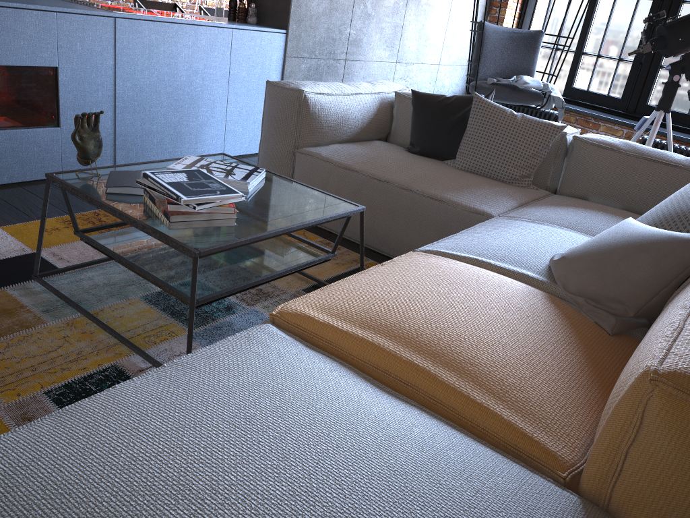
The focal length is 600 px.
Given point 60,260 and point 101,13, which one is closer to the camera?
point 60,260

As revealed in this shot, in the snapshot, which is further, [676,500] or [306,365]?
[306,365]

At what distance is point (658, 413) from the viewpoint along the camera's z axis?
898 millimetres

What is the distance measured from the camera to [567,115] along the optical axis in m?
5.51

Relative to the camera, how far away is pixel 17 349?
1729mm

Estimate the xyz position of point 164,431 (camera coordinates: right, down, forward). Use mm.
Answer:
(-292, 271, 964)

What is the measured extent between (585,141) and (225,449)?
2523mm

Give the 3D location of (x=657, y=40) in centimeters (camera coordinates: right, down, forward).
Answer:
(202, -143, 386)

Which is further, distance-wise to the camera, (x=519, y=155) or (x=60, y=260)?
(x=519, y=155)

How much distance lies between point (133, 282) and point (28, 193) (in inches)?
43.1

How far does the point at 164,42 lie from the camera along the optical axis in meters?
3.32

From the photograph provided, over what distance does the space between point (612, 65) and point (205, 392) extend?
4376cm

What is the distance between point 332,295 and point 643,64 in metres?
4.79

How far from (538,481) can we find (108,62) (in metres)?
2.96

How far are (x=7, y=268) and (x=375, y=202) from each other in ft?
5.00

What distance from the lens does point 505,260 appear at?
1.86 m

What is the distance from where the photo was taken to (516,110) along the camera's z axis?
5654 millimetres

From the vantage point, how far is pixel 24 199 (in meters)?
2.80

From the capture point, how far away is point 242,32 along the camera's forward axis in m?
3.73

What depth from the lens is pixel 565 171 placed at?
2963mm

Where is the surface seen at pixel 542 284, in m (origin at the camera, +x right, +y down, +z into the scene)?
(0.57, 0.06, 1.73)

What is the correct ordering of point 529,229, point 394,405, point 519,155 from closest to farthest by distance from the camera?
point 394,405 < point 529,229 < point 519,155

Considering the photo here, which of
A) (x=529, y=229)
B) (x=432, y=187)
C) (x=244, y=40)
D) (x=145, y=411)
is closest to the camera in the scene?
(x=145, y=411)
